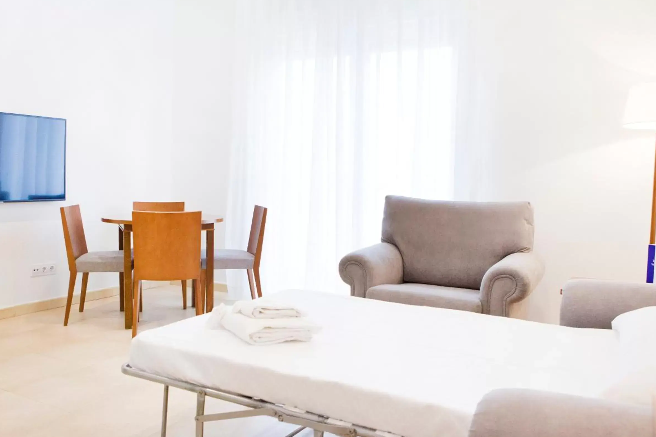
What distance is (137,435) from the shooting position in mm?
2408

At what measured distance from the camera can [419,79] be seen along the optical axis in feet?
14.3

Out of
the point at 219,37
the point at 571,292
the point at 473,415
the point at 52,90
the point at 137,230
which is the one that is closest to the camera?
the point at 473,415

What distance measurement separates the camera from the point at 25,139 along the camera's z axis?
4.20 m

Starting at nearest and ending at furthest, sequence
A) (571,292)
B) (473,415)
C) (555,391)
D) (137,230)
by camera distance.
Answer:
(473,415) → (555,391) → (571,292) → (137,230)

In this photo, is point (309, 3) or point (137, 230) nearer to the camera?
point (137, 230)

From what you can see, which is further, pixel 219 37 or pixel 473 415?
pixel 219 37

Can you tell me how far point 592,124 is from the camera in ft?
12.8

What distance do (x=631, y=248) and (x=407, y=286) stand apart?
1.57m

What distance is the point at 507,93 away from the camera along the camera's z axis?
4163 millimetres

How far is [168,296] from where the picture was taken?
521cm

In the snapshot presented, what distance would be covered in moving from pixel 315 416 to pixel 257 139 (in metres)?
3.80

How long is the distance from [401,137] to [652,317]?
286cm

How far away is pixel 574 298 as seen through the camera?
7.81ft

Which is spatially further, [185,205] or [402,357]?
[185,205]

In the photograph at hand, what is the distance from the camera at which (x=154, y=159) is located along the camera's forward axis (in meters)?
5.51

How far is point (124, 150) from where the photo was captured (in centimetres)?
518

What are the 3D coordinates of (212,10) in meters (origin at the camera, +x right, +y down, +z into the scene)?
(-1.09, -1.96, 5.41)

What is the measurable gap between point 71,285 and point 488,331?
3182mm

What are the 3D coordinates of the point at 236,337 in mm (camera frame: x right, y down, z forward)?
(-311, 405, 1956)

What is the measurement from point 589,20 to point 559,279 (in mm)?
1743

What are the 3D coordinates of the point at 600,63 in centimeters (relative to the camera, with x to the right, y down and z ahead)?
(180, -102, 388)

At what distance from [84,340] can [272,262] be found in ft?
5.84
